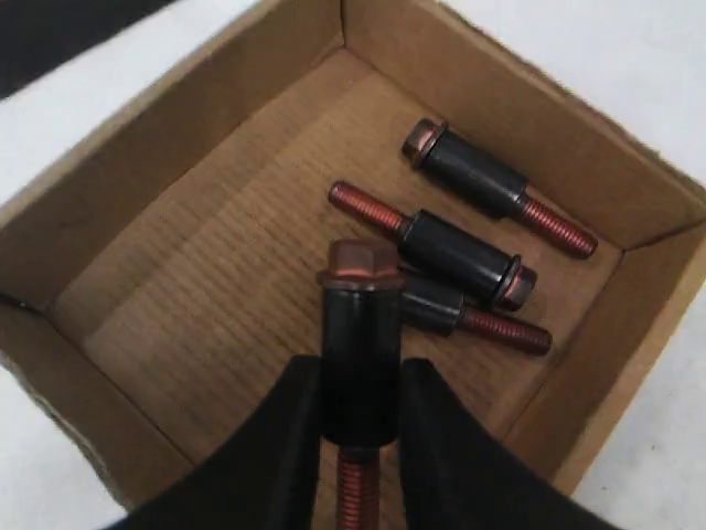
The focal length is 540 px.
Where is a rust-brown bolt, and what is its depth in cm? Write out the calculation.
Location: (477, 176)
Endpoints: (411, 132), (591, 254)
Apparent size = √((591 − 411)² + (254 − 132)²) = 217 px
Actual size ≈ 7.2 cm
Distance = focal length × actual size / apparent size = 540 × 7.2 / 217 = 17.9 cm
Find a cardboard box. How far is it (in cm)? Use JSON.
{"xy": [166, 248], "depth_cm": 18.5}
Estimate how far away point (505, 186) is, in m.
0.180
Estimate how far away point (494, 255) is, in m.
0.172
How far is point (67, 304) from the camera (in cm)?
17.6
